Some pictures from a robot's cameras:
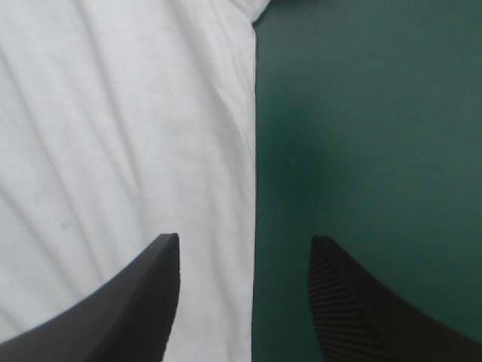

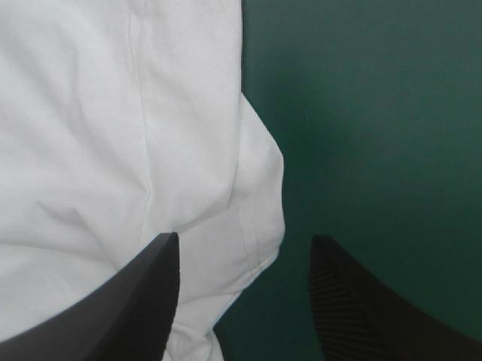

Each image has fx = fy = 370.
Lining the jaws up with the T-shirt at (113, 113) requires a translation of 0.074 m left and 0.025 m up.
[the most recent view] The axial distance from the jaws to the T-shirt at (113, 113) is 0.106 m.
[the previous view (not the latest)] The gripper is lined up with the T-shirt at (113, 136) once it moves 0.076 m left and 0.011 m up.
